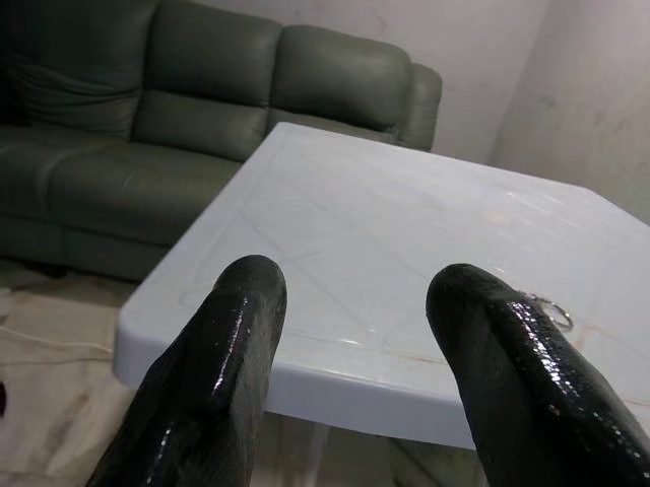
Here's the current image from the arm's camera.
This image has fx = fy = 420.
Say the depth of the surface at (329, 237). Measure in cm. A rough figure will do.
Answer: Approximately 44 centimetres.
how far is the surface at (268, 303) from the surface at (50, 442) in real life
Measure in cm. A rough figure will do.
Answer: Best guess: 110 centimetres.
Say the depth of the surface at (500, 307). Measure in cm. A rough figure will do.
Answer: Its depth is about 8 centimetres.
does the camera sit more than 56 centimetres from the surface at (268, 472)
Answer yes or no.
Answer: Yes
